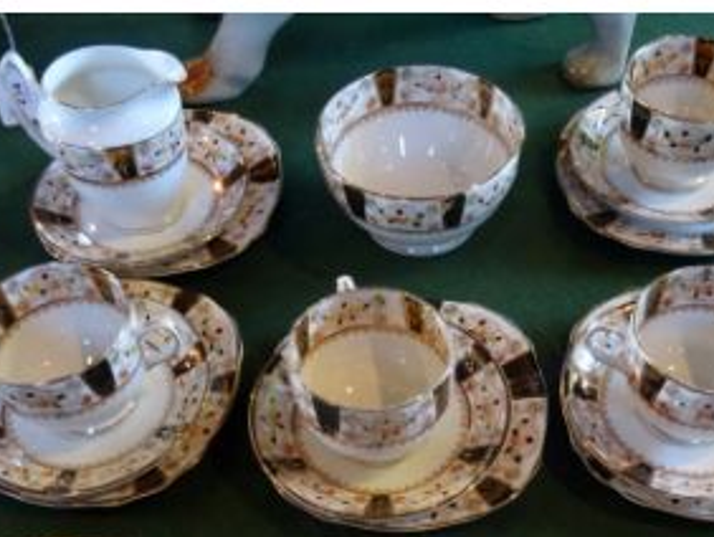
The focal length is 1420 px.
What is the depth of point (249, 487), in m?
0.71
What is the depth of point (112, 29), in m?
0.98
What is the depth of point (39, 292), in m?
0.73
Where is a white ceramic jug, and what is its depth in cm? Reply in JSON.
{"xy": [107, 130], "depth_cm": 76.4}
